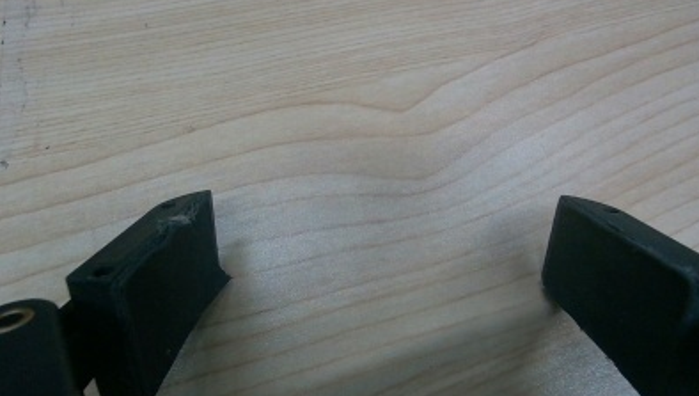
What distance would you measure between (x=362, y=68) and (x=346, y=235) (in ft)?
0.213

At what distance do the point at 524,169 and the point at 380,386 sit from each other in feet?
0.258

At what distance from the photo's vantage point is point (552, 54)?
145 mm

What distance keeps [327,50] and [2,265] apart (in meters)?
0.122

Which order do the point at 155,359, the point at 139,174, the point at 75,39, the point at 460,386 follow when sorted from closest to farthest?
the point at 155,359, the point at 460,386, the point at 139,174, the point at 75,39

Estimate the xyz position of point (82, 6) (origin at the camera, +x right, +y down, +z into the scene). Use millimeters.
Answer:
(-106, -76, 151)

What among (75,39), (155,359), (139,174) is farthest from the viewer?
(75,39)

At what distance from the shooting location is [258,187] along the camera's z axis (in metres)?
0.119

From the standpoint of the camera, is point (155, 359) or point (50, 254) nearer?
point (155, 359)

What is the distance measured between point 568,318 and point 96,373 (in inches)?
4.29

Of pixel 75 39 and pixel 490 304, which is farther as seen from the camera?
pixel 75 39

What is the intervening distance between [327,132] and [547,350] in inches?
3.54

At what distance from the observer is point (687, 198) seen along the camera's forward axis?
12.0cm

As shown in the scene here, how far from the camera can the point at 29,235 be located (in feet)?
0.362

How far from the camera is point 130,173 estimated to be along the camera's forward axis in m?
0.120

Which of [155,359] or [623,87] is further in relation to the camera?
[623,87]

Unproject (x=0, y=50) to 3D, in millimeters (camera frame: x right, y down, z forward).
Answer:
(-128, -54, 140)

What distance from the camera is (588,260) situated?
0.235ft

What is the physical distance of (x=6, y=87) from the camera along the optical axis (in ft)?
0.436

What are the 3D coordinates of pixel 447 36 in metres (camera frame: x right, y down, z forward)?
(0.038, -0.062, 0.149)

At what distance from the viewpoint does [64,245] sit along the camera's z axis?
109 mm

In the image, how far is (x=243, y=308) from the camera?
10.3cm
